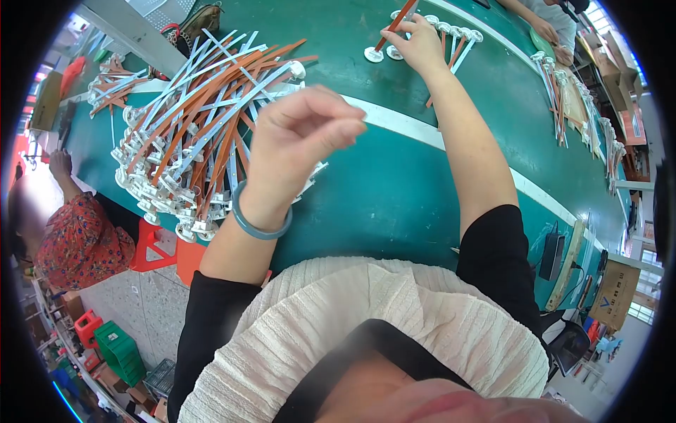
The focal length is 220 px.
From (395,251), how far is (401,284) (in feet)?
0.580

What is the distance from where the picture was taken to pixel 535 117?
38.0cm

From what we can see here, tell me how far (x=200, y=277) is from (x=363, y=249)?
0.271 metres

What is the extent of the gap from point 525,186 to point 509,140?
118 millimetres

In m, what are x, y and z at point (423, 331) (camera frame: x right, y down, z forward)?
(0.076, 0.109, 0.164)

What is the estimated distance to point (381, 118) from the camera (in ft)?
1.165

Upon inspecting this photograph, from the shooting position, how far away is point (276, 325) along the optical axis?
16.9 cm

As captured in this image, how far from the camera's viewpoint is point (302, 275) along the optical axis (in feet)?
0.829

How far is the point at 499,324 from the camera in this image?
132mm

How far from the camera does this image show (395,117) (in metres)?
0.355

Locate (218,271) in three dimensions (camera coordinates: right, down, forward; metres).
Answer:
(-0.166, 0.084, 0.259)

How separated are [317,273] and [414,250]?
209 millimetres

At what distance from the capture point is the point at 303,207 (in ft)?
1.199

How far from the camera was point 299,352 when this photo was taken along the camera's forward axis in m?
0.157

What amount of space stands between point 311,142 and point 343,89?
267 mm

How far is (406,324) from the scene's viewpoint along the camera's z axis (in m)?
0.172

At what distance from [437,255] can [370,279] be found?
7.62 inches

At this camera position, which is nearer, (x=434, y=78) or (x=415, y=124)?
(x=434, y=78)

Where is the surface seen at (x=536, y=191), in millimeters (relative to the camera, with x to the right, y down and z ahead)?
(501, -51, 376)
